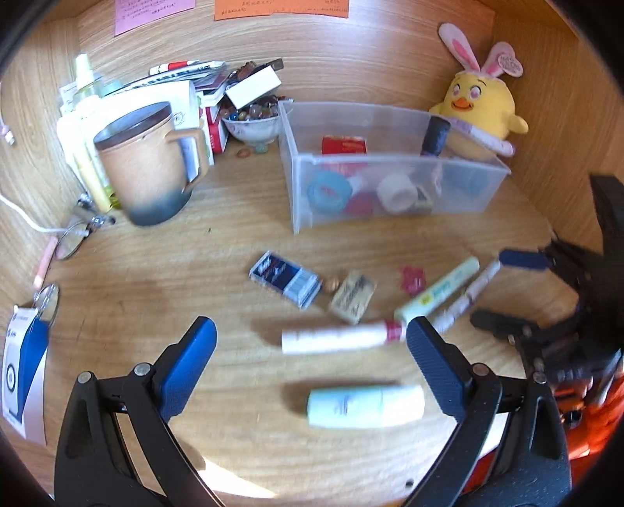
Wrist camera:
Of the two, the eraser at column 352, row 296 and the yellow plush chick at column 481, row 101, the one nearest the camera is the eraser.
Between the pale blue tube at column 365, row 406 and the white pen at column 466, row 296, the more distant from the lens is the white pen.
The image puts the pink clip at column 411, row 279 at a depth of 192 millimeters.
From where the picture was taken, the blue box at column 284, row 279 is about 181 millimeters away.
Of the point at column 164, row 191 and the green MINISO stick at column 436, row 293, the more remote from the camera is the point at column 164, row 191.
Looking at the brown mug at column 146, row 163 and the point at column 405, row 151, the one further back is the point at column 405, row 151.
